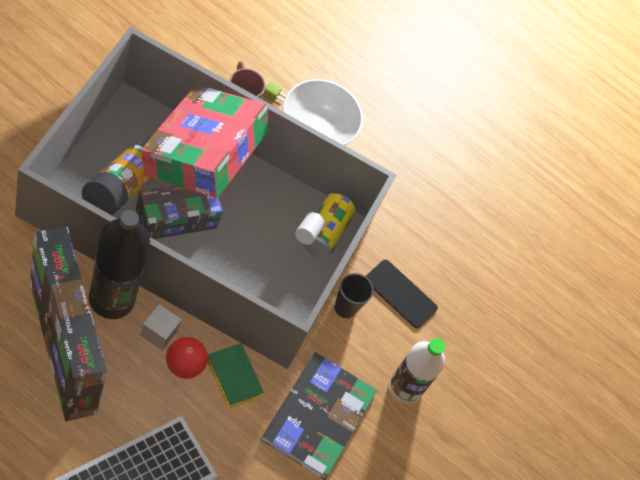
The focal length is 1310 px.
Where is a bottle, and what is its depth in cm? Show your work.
Location: (417, 371)
Opposite edges: (404, 358), (433, 380)
Size in pixels = √((433 − 404)² + (380 − 358)²) = 36 px
Real size ≈ 6.8 cm
Distance = focal length × real size ÷ size in pixels = 1310 × 6.8 ÷ 36 = 247.4 cm
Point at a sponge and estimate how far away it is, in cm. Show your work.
Location: (235, 376)
Opposite edges: (223, 349), (246, 402)
Size in pixels = √((246 − 223)² + (402 − 349)²) = 58 px
Real size ≈ 11.0 cm
Distance = focal length × real size ÷ size in pixels = 1310 × 11.0 ÷ 58 = 248.4 cm
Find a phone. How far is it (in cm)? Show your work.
Location: (401, 293)
Opposite edges: (374, 268), (427, 318)
Size in pixels = √((427 − 374)² + (318 − 268)²) = 73 px
Real size ≈ 14.6 cm
Distance = focal length × real size ÷ size in pixels = 1310 × 14.6 ÷ 73 = 262.0 cm
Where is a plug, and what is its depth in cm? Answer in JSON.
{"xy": [273, 92], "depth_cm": 275.1}
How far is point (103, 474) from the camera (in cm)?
228.7
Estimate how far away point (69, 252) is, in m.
2.27
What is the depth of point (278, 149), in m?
2.64
